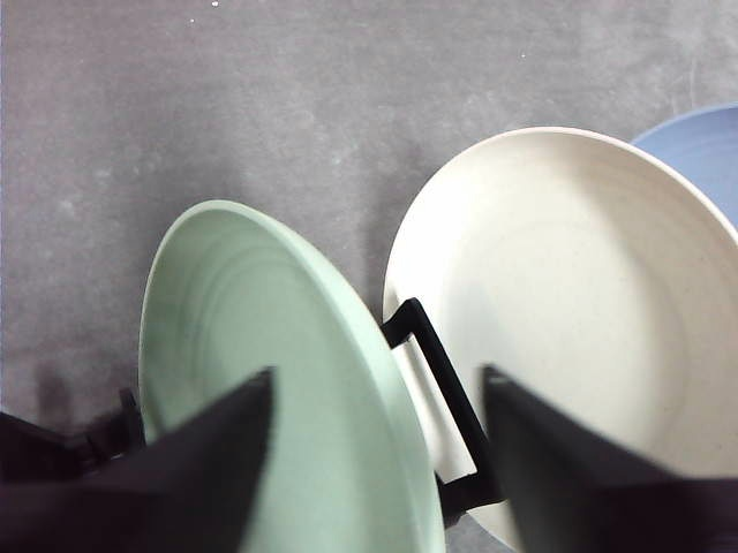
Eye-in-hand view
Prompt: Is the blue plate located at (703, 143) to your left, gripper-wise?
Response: no

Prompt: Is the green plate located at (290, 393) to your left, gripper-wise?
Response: yes

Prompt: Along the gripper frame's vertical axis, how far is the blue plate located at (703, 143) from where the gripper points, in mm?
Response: up by 36

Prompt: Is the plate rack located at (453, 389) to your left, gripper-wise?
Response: no

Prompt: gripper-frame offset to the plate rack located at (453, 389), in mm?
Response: right by 39 / down by 76 / forward by 116

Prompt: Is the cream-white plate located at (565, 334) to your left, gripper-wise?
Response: no

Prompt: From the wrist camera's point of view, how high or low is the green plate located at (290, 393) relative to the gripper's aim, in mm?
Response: down by 37

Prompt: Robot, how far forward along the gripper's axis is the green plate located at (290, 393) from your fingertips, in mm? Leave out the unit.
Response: 52

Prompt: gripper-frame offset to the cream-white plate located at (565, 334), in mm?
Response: right by 89 / down by 41 / forward by 109

